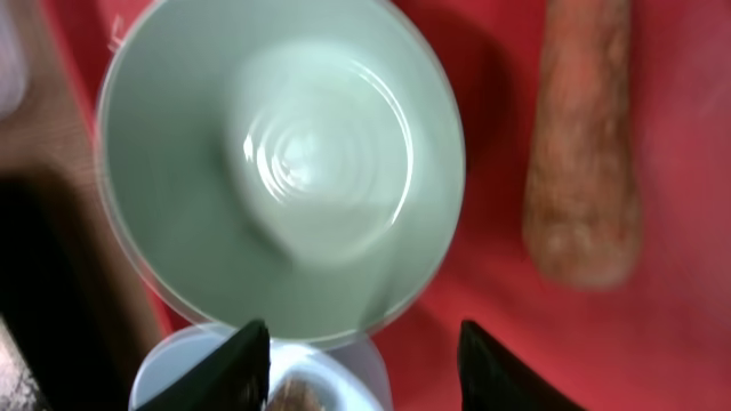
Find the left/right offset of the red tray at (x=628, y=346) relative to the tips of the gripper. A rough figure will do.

right: 4in

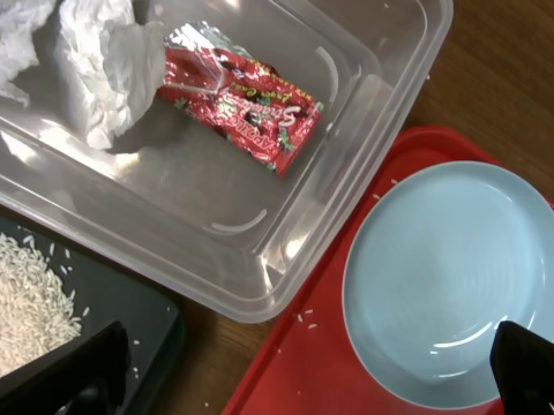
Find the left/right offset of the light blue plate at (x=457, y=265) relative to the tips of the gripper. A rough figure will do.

right: 4in

